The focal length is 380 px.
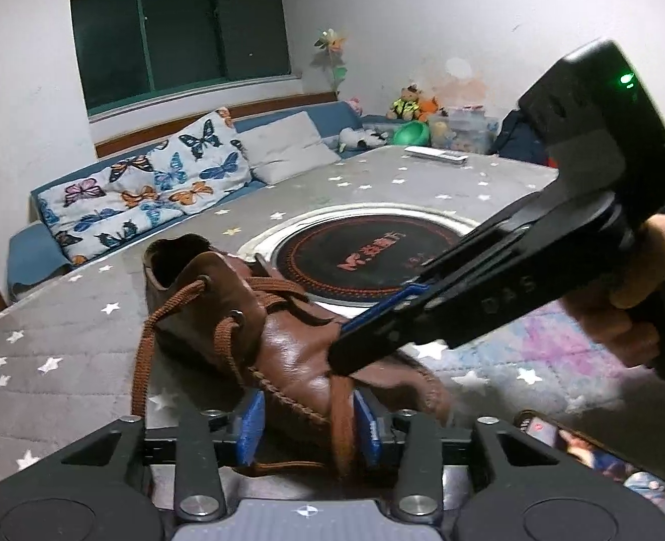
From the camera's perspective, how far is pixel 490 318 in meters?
0.125

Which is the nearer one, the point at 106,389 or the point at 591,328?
the point at 591,328

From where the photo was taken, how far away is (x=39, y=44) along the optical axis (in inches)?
47.12

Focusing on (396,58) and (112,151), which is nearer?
(112,151)

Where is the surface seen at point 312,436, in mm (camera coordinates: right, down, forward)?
(-9, 82, 174)

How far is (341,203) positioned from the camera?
22.86 inches

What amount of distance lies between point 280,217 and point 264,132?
1.808 metres

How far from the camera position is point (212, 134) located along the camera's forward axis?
1.905m

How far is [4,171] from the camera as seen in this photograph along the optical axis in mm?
1283

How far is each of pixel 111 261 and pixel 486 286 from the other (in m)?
0.525

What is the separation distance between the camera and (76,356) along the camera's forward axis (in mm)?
291

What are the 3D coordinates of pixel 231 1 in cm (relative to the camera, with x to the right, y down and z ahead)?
(-81.6, -236.9, 254.4)

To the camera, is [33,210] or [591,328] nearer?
[591,328]

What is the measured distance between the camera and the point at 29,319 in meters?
0.362

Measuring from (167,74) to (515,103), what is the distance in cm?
249.8

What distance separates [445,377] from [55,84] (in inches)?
84.03

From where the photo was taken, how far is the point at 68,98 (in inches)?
56.53

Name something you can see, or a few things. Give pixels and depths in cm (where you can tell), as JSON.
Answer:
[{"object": "counter", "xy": [56, 355], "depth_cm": 29.3}, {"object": "round black induction hob", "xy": [368, 260], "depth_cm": 41.3}, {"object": "flat woven lace", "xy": [343, 421]}, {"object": "brown leather shoe", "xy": [287, 350], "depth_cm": 19.4}]
